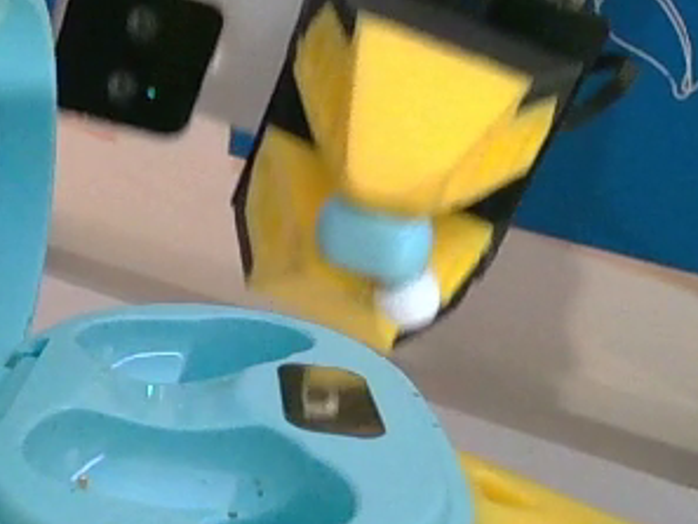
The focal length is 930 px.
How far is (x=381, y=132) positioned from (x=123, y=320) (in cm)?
8.2

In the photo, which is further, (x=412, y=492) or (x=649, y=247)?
(x=649, y=247)

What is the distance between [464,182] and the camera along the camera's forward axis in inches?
6.90

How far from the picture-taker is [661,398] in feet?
2.451

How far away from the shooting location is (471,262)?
21.3 centimetres

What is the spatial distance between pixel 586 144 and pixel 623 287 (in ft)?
0.366

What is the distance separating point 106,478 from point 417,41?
0.123 m

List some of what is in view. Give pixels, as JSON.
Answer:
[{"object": "teal charging case", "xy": [198, 511]}]

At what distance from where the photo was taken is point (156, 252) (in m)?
0.864

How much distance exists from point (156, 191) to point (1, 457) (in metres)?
0.793

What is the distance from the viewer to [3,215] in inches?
3.66

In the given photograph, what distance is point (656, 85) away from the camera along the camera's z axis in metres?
0.662

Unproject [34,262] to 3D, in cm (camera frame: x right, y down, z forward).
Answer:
(-3.4, 0.0, 9.6)

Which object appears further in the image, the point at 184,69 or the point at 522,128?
the point at 184,69

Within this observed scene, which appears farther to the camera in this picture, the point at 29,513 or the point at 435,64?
the point at 435,64

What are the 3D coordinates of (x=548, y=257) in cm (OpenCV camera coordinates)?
(14.8, -0.5, 73.5)

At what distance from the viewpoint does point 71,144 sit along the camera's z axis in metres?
0.852

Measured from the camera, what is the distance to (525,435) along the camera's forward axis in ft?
2.329
